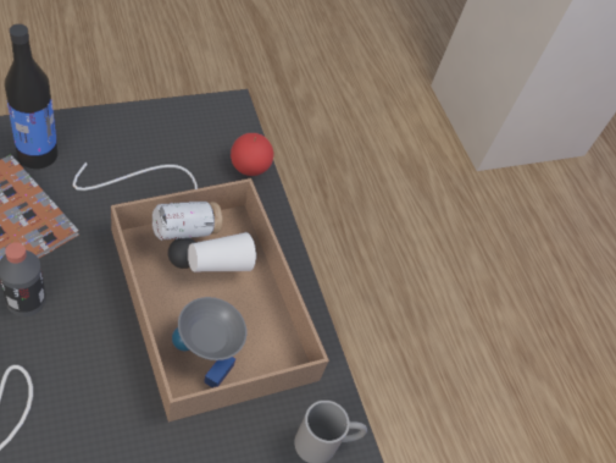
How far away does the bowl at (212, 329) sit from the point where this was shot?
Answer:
Around 1.28 m.
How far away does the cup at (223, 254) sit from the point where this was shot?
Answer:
Around 1.32 m.
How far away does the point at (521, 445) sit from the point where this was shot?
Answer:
Around 2.01 m.
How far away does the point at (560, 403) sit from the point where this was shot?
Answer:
Around 2.10 m.
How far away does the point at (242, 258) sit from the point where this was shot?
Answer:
Around 1.33 m.
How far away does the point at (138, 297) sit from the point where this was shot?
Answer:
Around 1.25 m.
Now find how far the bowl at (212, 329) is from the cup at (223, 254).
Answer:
Around 0.13 m.
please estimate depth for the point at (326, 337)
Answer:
Around 1.36 m.
